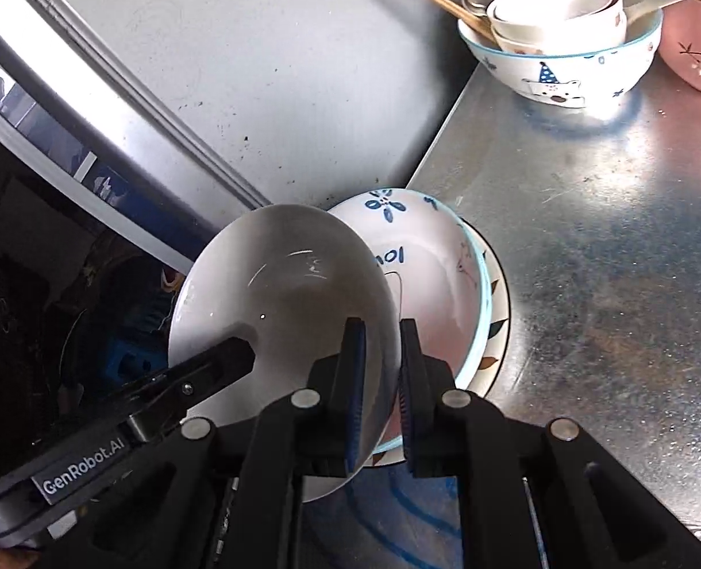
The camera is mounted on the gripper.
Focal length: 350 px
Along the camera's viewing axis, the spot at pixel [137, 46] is 0.171 m out.
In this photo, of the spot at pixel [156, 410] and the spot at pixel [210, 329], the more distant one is the spot at pixel [210, 329].
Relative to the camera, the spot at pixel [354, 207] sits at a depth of 0.263 m.
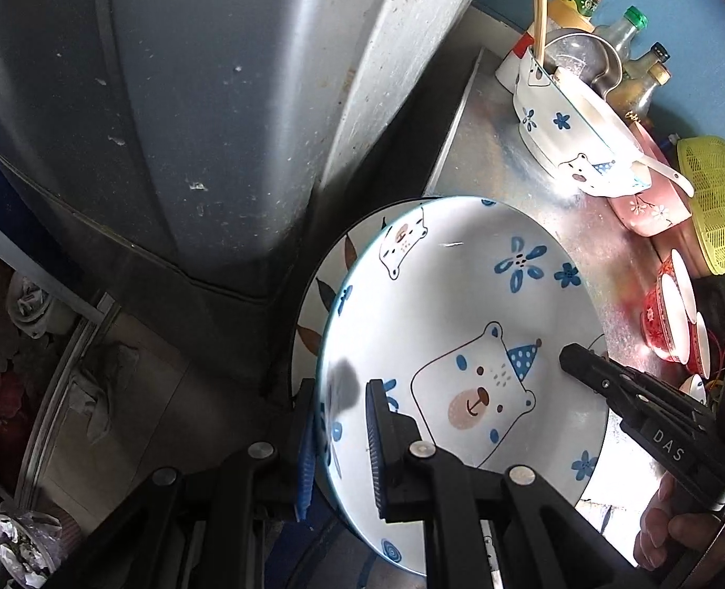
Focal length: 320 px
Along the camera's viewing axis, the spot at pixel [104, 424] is 0.639 m out.
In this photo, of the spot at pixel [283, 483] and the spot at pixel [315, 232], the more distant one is the spot at pixel [315, 232].
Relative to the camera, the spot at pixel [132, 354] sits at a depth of 0.740 m.
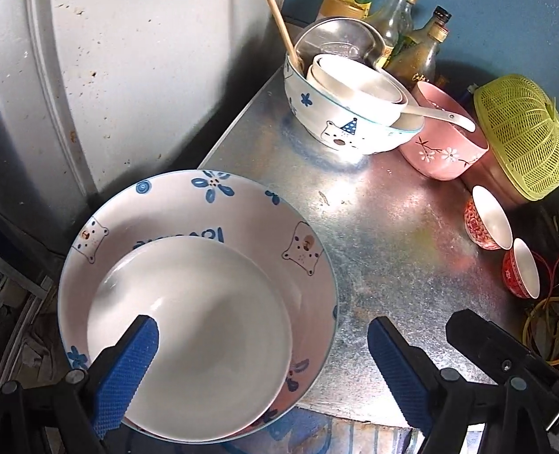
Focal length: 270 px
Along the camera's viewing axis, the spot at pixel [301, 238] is 0.194 m out.
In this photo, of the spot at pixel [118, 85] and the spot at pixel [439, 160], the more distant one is the spot at pixel [439, 160].
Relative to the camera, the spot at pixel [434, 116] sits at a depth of 0.295 m.
